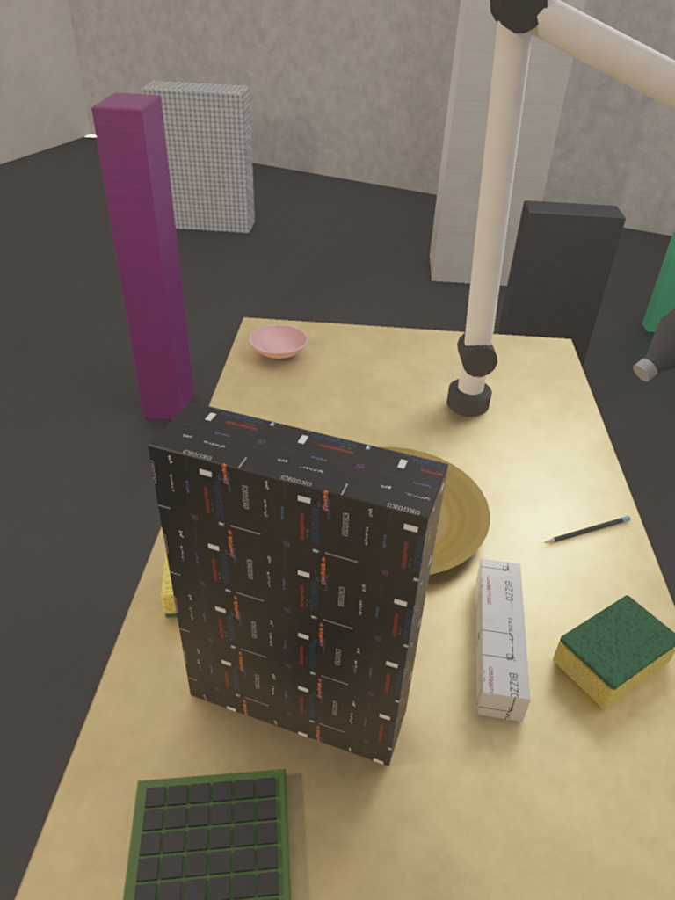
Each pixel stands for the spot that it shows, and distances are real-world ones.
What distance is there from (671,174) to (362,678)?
3.915 m

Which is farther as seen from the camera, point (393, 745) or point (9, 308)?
point (9, 308)

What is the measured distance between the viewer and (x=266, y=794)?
59.8cm

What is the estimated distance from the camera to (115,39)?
179.33 inches

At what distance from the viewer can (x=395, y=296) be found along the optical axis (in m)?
3.108

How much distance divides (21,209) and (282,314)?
1885mm

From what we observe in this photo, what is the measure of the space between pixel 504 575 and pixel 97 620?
3.933 ft

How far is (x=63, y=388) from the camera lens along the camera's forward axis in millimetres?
2437

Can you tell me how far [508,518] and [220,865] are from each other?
53.2 centimetres

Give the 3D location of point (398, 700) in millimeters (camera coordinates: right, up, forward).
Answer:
(50, -207, 573)

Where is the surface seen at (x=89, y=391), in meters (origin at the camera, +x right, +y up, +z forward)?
(-0.870, 0.205, 2.429)

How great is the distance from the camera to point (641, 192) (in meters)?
3.771

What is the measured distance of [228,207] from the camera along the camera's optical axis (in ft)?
11.703

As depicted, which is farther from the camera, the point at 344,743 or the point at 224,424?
the point at 344,743

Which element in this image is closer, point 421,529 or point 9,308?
point 421,529

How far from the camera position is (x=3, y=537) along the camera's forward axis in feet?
6.123

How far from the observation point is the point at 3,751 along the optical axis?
1.401 meters

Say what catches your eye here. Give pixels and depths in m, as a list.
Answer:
- box (297,571): 0.520 m
- pencil (589,529): 0.886 m
